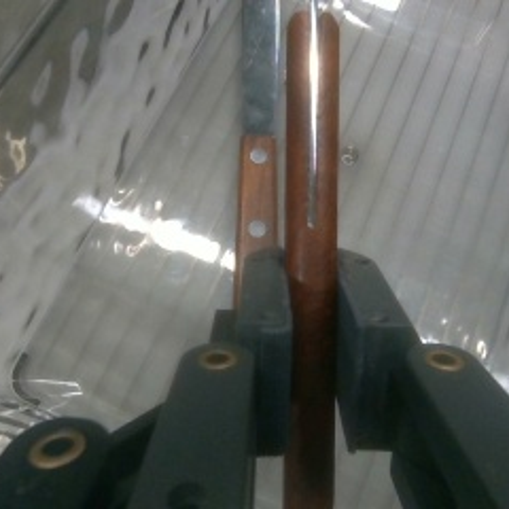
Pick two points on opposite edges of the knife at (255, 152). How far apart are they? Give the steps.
Physical size ≈ 1.3 cm
Edge pixels: (240, 152), (276, 153)
Apparent size = √((276 − 240)² + (153 − 152)²) = 36 px
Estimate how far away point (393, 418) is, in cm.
7.4
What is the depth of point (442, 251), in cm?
17.3
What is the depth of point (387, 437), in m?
0.075
